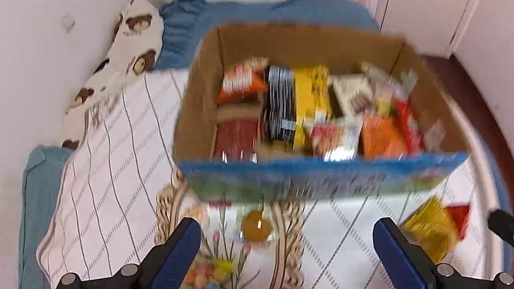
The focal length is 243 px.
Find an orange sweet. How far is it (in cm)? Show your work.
Position in the image: (257, 225)
Endpoints: (240, 226), (271, 226)
Size in pixels = 271 - 240 = 31 px
Physical size: about 3.9 cm
Distance = focal length * physical size / size in pixels = 243 * 3.9 / 31 = 30.6 cm
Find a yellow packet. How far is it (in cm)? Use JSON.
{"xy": [431, 231], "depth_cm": 24.9}
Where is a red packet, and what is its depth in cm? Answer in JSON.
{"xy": [458, 213], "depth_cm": 26.6}
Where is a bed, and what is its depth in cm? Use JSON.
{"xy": [98, 137], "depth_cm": 36.7}
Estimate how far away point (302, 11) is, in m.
1.211
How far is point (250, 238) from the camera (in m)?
0.282
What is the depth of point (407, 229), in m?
0.265
